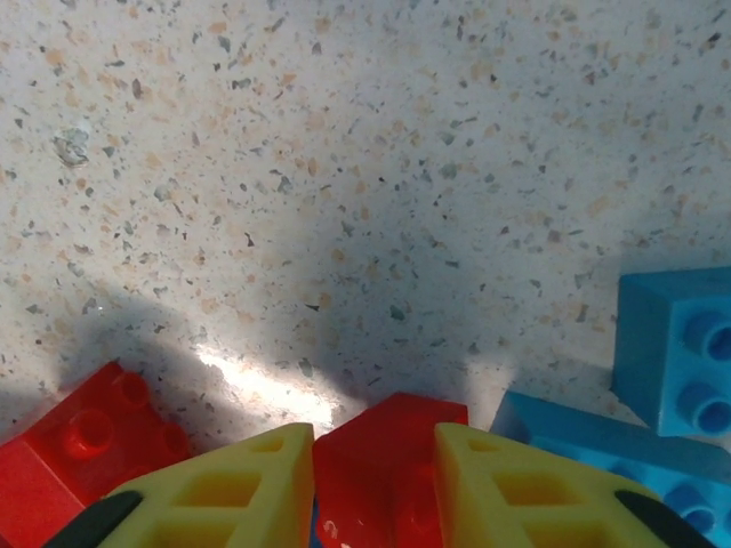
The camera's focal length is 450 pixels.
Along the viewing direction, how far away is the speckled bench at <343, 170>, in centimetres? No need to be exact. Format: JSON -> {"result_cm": 10}
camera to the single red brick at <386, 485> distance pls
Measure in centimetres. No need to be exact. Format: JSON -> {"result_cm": 9}
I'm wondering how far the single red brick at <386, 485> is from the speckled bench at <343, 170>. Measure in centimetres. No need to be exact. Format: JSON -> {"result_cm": 7}
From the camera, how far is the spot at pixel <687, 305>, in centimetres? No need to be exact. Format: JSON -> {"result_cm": 9}
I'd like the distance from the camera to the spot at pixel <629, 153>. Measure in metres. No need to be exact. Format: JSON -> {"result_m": 0.10}
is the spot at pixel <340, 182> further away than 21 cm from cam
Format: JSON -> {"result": false}
